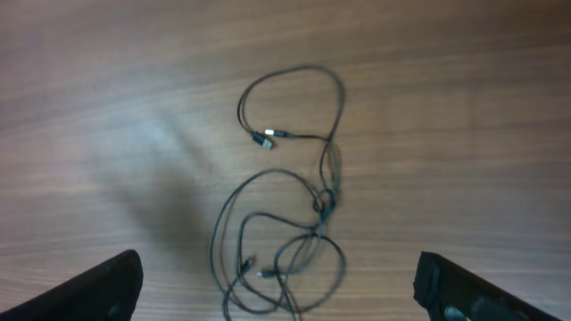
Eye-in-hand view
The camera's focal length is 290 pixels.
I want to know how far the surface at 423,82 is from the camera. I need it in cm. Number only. 38
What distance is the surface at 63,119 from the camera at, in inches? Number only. 19
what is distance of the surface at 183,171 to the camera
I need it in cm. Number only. 43
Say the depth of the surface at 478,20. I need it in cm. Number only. 37
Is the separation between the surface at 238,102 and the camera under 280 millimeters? nope
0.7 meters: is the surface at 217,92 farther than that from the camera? nope
